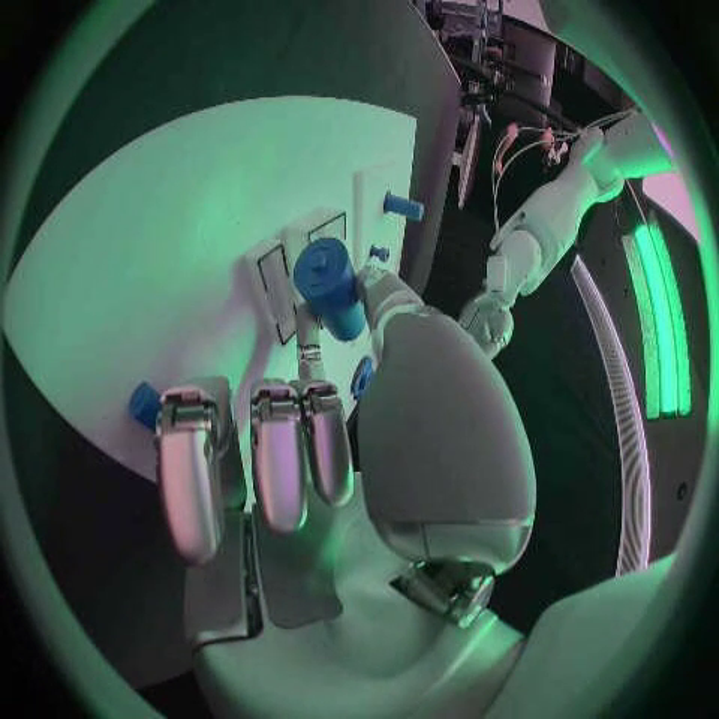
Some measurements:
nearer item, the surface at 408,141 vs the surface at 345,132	The surface at 345,132.
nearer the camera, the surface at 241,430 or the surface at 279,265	The surface at 279,265.
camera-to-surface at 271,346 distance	0.143 m.
